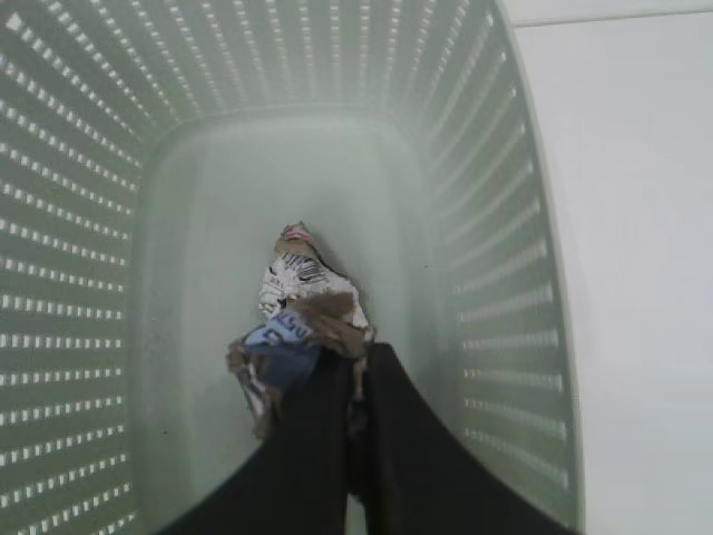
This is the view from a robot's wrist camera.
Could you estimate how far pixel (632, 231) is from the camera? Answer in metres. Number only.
0.234
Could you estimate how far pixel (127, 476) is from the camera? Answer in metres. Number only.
0.200
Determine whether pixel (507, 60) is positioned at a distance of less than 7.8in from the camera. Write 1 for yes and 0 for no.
1
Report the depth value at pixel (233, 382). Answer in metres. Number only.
0.221
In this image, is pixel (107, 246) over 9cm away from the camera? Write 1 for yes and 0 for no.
1
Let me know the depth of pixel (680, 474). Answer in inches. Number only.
8.4
